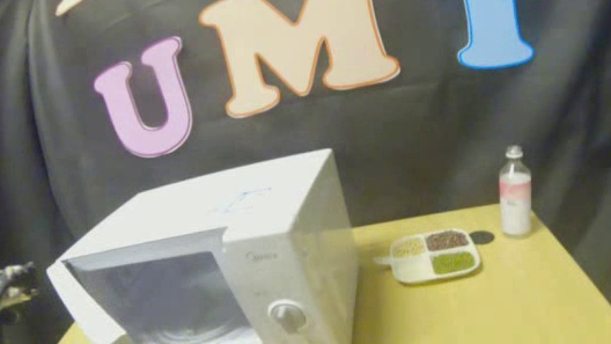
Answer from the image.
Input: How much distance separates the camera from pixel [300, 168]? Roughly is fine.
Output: About 572 millimetres.
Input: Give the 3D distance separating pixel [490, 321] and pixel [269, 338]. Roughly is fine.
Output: They're about 313 millimetres apart.
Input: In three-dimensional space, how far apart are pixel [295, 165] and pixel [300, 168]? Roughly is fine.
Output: It comes to 32 millimetres.
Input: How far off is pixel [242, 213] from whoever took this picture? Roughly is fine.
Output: Estimated at 437 millimetres.
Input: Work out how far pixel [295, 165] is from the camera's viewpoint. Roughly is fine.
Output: Roughly 602 millimetres.
